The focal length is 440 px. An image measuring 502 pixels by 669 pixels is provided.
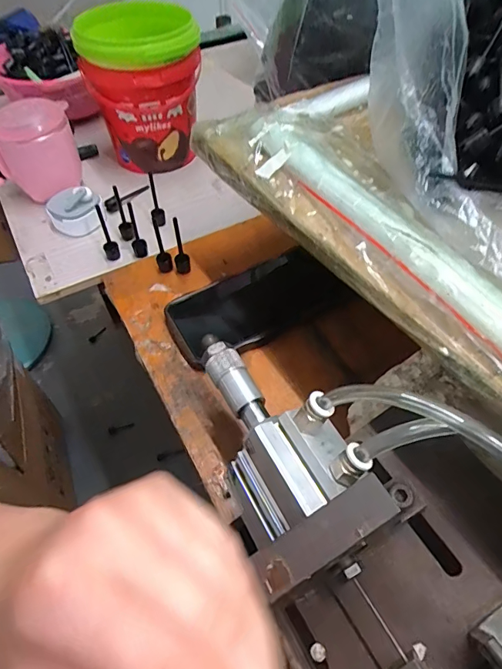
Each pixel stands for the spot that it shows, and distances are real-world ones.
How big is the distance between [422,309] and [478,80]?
0.177 m

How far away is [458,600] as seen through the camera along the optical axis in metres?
0.226

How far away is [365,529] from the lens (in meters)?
0.190

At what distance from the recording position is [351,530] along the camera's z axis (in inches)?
7.50

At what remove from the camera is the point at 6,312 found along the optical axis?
130.6 cm

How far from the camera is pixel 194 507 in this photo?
17.0 centimetres

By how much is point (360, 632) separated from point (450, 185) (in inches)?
9.65

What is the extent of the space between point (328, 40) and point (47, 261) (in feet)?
1.143

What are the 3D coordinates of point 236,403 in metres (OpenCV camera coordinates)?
(-0.009, 0.042, 0.268)

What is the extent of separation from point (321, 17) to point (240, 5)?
34.3 centimetres

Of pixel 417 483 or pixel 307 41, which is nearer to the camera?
pixel 417 483

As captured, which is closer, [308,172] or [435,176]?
[435,176]

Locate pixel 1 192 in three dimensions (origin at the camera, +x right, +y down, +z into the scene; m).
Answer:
(-0.296, -0.170, 0.509)

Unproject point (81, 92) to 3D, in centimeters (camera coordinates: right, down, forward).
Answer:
(-23.3, -33.4, 58.7)

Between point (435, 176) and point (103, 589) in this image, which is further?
point (435, 176)

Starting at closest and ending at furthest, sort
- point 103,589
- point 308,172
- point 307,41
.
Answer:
point 103,589 < point 308,172 < point 307,41

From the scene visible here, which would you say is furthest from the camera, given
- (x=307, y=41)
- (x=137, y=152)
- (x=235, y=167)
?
(x=137, y=152)

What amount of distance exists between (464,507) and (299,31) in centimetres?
41.2

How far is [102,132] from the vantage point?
0.649 metres

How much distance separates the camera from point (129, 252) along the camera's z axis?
46.4 centimetres

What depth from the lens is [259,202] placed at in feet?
1.007

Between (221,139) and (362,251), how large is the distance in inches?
6.31

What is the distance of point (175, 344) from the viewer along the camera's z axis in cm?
37.9
